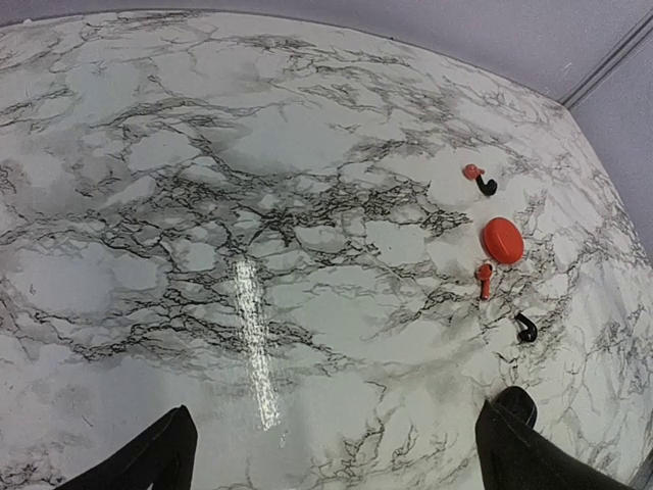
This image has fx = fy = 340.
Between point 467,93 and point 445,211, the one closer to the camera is point 445,211.
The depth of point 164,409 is 171 mm.
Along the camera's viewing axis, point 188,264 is 214 mm out.
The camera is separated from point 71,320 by 170 mm.
